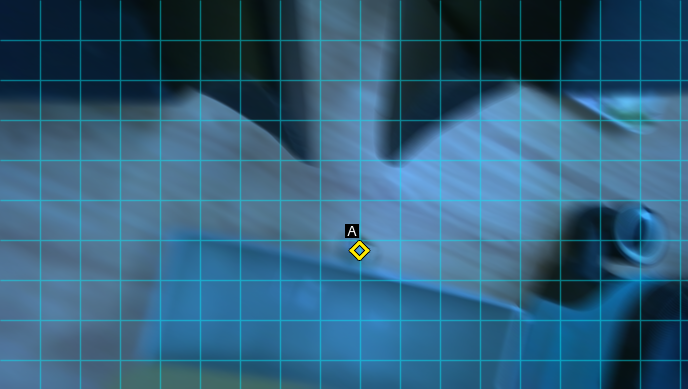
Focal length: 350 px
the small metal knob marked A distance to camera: 9 inches
